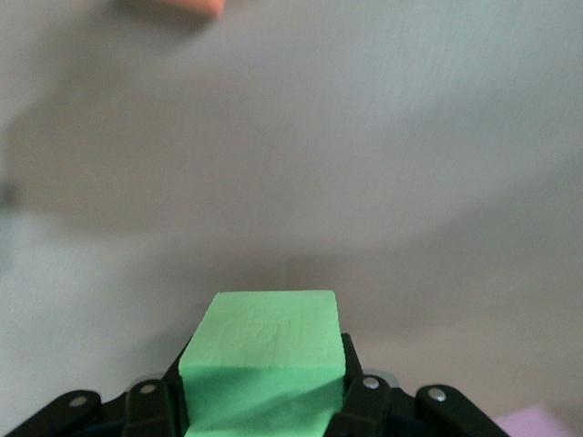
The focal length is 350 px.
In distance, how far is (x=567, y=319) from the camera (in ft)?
0.755

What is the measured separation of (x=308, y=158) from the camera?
228mm

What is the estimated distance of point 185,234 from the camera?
24.3 centimetres

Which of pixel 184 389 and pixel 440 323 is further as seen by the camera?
pixel 440 323

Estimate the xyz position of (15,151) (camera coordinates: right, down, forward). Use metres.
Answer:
(-0.195, -0.048, 0.244)

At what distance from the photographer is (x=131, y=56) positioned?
22.7 cm

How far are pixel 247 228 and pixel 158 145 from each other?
82 millimetres

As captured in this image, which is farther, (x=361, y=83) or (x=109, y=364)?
(x=109, y=364)

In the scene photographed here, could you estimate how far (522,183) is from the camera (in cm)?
22.0

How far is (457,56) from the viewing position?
212mm

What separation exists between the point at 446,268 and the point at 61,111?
279 millimetres

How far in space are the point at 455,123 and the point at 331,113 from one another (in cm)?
7.7

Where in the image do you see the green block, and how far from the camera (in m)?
(261, 351), 0.125 m

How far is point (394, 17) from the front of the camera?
0.694ft

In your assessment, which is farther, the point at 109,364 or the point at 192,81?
the point at 109,364

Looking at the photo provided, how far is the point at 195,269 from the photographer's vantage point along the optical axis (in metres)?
0.246

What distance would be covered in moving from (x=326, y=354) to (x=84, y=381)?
0.239m

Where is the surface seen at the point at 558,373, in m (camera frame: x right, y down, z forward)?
(0.179, 0.104, 0.236)
